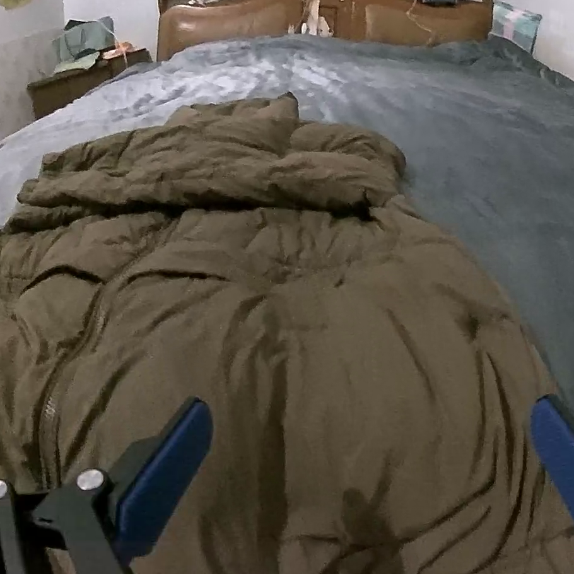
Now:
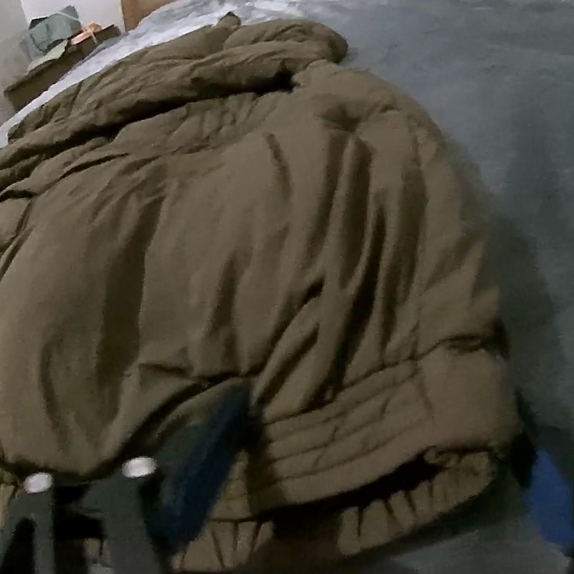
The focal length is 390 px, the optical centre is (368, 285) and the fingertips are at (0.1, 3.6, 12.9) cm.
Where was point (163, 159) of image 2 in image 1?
[269, 301]
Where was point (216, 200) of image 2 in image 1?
[355, 383]
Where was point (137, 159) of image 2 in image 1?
[245, 296]
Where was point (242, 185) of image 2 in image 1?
[382, 379]
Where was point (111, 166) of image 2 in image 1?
[215, 296]
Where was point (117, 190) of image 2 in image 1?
[239, 339]
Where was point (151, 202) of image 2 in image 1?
[278, 364]
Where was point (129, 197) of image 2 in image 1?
[256, 355]
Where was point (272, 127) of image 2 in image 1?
[385, 300]
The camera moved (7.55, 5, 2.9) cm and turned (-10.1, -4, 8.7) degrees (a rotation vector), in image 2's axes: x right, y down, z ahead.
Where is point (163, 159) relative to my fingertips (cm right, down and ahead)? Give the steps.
Match in image 1: (269, 301)
Lens distortion: too large to triangulate
Estimated depth ≈ 18.4 cm
Right of the camera ≈ -11.3 cm
Down from the camera ≈ -6.9 cm
From the fingertips = (right, down, depth) − fingertips = (-11.3, -6.9, 18.4) − (0.1, 3.6, 12.9) = (-11.4, -10.5, 5.5) cm
Between the fingers? no
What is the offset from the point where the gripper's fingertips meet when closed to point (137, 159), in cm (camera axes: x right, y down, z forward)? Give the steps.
Match in image 1: (245, 296)
Lens distortion: too large to triangulate
Estimated depth ≈ 18.0 cm
Right of the camera ≈ -12.9 cm
Down from the camera ≈ -7.0 cm
From the fingertips = (right, down, depth) − fingertips = (-12.9, -7.0, 18.0) − (0.1, 3.6, 12.9) = (-13.0, -10.6, 5.1) cm
Between the fingers? no
